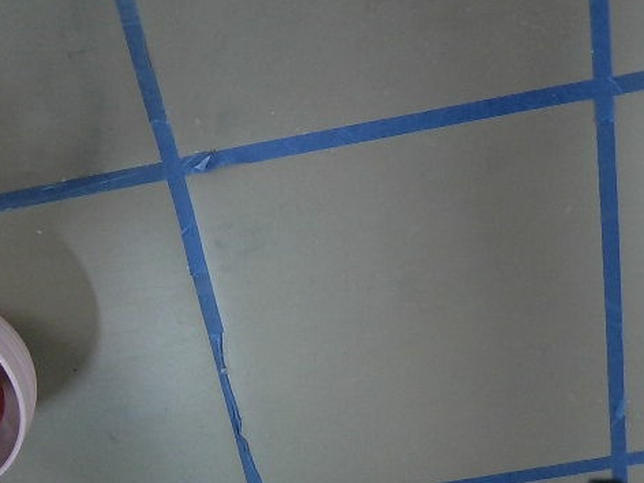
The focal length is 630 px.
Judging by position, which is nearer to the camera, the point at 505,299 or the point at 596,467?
the point at 505,299

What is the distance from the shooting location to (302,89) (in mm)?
339

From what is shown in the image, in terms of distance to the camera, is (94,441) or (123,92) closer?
(123,92)

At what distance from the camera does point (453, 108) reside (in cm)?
33.9

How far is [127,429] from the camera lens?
400mm

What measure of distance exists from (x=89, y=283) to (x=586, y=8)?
12.19 inches

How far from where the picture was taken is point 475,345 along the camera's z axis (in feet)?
1.238

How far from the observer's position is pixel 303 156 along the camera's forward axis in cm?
34.8

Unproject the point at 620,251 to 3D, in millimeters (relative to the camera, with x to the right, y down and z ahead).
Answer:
(171, 6, 359)

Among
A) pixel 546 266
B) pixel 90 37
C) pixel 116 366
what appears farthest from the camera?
pixel 116 366

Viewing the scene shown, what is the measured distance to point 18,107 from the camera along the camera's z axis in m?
0.345

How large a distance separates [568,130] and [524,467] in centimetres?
21.5

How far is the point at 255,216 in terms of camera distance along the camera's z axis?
35.9 cm

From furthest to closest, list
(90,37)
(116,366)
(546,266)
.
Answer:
(116,366), (546,266), (90,37)

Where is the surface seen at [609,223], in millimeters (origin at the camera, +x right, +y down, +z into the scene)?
(163, -10, 355)

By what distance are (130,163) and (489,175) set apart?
19.7cm

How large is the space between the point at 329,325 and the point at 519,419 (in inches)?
5.35

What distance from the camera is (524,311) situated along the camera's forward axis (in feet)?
1.215

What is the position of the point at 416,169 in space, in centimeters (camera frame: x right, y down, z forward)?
(5.2, -3.9, 34.9)

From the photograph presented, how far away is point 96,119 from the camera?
1.136ft

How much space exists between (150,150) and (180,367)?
132mm

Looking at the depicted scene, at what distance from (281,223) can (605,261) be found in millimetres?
187
